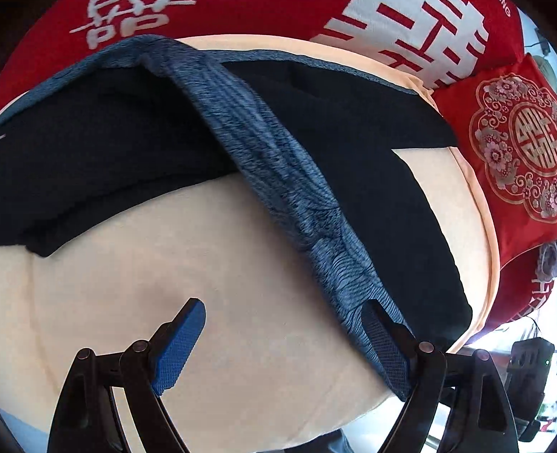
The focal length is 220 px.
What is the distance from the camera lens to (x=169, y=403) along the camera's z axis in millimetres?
104

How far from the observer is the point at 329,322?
6.12 inches

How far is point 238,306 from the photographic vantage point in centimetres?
14.0

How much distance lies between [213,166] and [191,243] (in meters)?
0.057

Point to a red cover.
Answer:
(244, 17)

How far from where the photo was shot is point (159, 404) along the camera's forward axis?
4.3 cm

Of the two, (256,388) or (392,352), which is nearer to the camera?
(392,352)

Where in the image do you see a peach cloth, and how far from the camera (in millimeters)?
[227, 282], 142 millimeters

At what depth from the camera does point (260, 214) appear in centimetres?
15.9

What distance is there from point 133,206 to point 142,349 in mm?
104

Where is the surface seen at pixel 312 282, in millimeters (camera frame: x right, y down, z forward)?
(25, 41, 159)

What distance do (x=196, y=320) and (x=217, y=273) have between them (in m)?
0.047

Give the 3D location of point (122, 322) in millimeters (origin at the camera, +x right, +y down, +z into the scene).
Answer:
(-106, 63, 111)

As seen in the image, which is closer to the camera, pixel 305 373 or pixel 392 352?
pixel 392 352

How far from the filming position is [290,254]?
0.523 feet

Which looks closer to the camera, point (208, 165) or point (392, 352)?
point (392, 352)

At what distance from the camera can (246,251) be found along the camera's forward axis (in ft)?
0.494

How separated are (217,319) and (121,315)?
0.228 ft

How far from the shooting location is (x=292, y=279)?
6.13 inches
